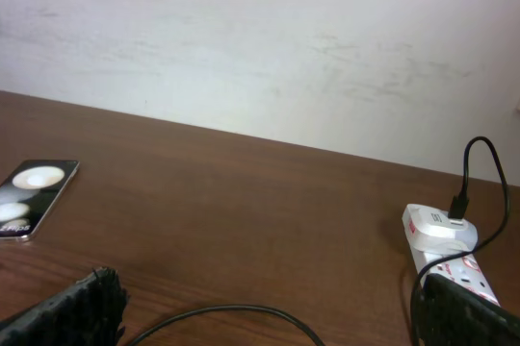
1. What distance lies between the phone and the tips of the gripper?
approx 0.378 metres
